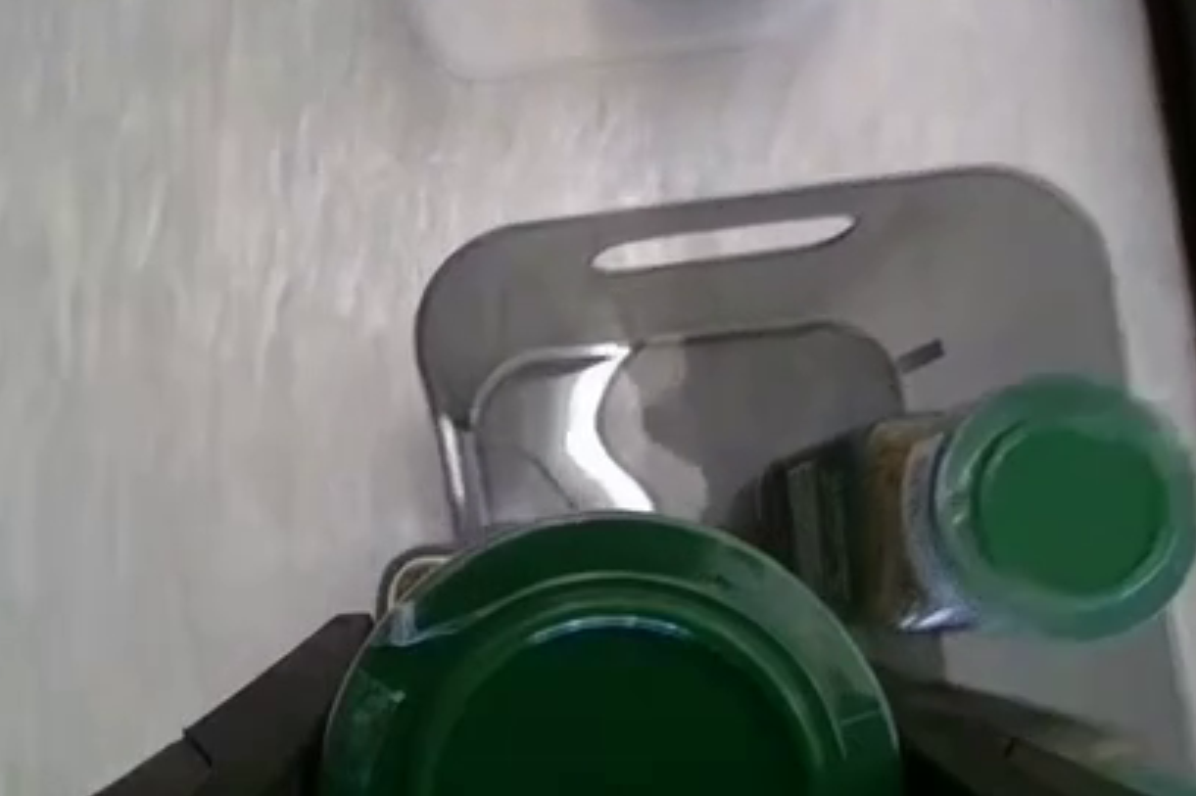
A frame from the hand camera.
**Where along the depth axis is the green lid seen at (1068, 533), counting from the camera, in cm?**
15.6 centimeters

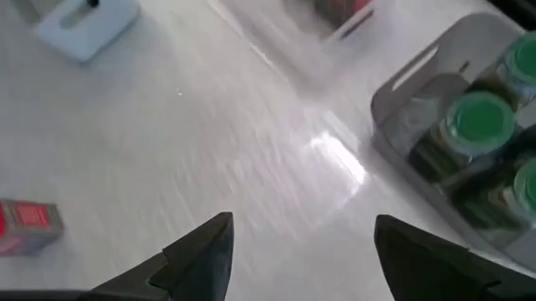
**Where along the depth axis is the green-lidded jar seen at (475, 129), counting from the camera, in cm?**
21.9 centimeters

